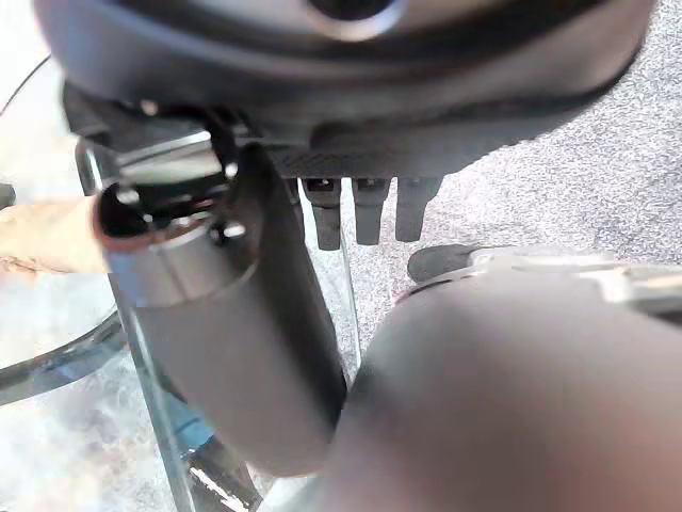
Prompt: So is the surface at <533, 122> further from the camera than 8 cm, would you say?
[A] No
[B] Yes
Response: A

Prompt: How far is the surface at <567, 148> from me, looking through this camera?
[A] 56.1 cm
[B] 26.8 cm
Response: A

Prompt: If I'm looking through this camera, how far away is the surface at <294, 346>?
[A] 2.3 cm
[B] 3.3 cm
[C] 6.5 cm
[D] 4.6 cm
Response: C

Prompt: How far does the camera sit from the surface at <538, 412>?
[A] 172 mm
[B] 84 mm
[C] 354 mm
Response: B

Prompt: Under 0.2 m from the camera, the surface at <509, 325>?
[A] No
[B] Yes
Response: B

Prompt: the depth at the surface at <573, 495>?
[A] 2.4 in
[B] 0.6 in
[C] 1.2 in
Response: A

